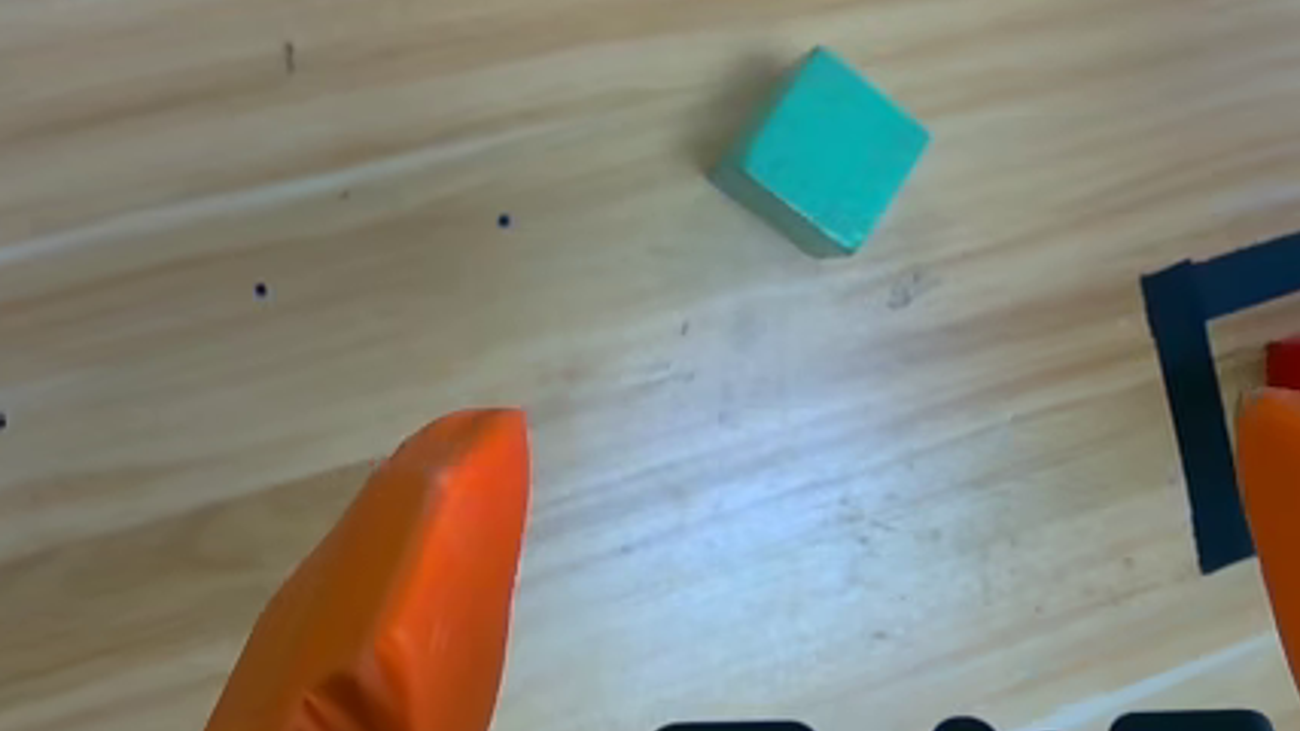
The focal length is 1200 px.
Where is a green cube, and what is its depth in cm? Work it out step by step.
Pixel: (823, 162)
Endpoints: (766, 112), (885, 207)
Apparent size = sqrt((885 - 766)**2 + (207 - 112)**2) = 152 px
Actual size ~ 4.0 cm
Distance = focal length * actual size / apparent size = 1200 * 4.0 / 152 = 31.6 cm
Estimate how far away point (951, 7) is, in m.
0.364
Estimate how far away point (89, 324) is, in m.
0.308
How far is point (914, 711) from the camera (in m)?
0.376
